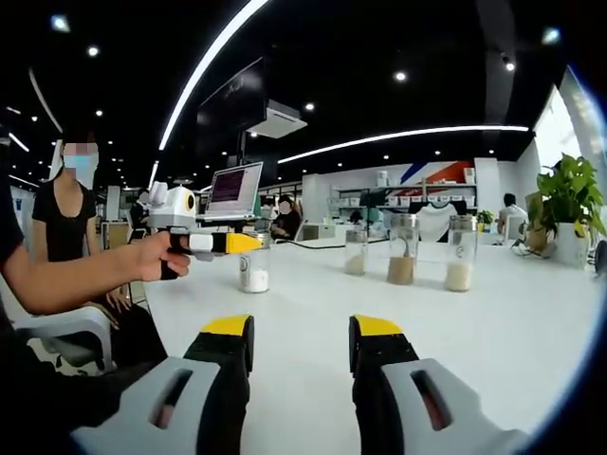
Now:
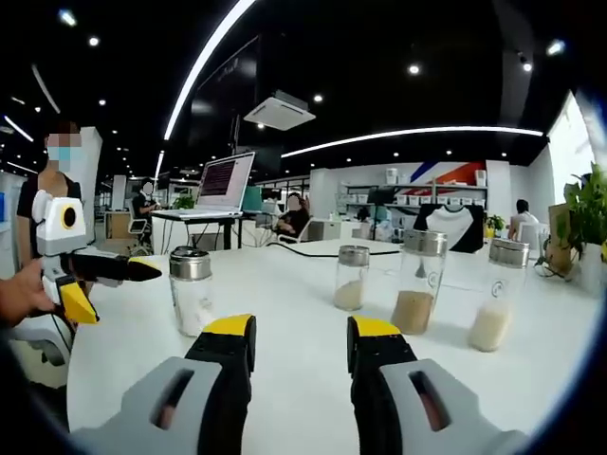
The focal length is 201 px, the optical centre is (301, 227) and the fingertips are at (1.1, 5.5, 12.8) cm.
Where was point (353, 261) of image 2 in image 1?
[356, 239]
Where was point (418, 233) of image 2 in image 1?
[401, 215]
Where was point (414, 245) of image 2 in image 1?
[397, 222]
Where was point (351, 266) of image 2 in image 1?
[355, 243]
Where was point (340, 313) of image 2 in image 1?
[348, 281]
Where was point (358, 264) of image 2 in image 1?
[361, 241]
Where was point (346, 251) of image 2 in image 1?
[351, 233]
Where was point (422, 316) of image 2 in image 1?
[408, 270]
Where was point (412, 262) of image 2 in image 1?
[399, 244]
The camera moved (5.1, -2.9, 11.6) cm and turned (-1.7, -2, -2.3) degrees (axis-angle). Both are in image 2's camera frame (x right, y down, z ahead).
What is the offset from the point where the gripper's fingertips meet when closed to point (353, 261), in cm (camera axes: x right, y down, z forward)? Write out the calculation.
Same point in image 1: (356, 239)
Lens distortion: small
Without the rotation = (356, 239) rotated by (1.7, 2, 2.3) degrees = (363, 235)
Disparity in y = 235 - 261 = -26 px
Pixels from centre = 235 - 227 = 8 px
Depth = (focal length * move down - pixels from centre * move ahead) / disparity = (201 * (-2.9) - 8 * 11.6) / (-26) = (-582.9 - 92.8) / (-26) = -675.7 / (-26) = 26.0 cm
Right of the camera ≈ 6.9 cm
Down from the camera ≈ 4.6 cm
Offset = (right, down, depth) - fingertips = (6.9, 4.6, 26.0) - (1.1, 5.5, 12.8) = (5.8, -0.9, 13.2) cm
Between the fingers? no
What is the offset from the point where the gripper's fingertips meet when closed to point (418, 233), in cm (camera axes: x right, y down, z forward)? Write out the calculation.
Same point in image 1: (401, 215)
Lens distortion: too large to triangulate
Depth by eye ≈ 19.2 cm
Right of the camera ≈ 12.7 cm
Down from the camera ≈ 0.7 cm
Offset = (right, down, depth) - fingertips = (12.7, 0.7, 19.2) - (1.1, 5.5, 12.8) = (11.6, -4.8, 6.4) cm
Between the fingers? no
